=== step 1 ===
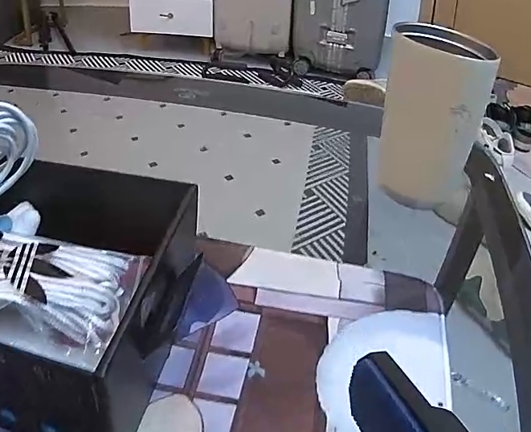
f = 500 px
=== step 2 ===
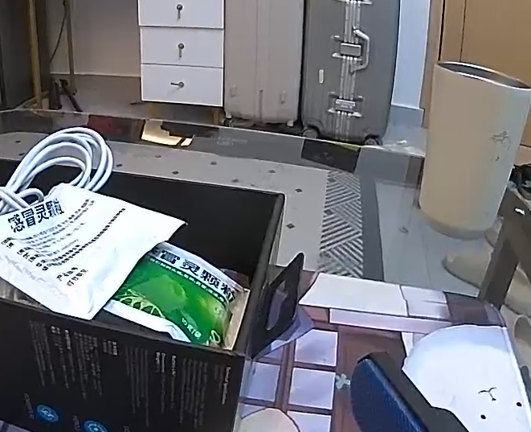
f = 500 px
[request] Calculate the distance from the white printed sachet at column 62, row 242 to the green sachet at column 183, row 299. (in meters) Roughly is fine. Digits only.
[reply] 0.05
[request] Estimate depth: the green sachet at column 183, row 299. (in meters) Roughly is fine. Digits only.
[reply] 0.19
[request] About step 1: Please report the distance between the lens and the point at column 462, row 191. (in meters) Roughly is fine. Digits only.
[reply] 0.42
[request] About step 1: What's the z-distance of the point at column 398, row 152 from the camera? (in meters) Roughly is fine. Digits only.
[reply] 0.37
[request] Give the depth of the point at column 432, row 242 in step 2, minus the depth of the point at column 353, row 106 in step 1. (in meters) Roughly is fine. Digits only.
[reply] -0.17
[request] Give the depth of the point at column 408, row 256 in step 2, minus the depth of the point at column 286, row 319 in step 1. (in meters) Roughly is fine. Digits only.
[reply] 0.08
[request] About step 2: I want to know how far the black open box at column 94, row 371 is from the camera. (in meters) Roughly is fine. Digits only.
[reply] 0.15
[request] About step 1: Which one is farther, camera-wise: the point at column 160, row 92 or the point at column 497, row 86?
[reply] point at column 497, row 86
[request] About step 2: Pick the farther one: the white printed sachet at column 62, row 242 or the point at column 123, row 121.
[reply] point at column 123, row 121
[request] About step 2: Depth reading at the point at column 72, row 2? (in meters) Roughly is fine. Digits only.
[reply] 2.19
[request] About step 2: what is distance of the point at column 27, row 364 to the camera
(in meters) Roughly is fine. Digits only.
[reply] 0.16
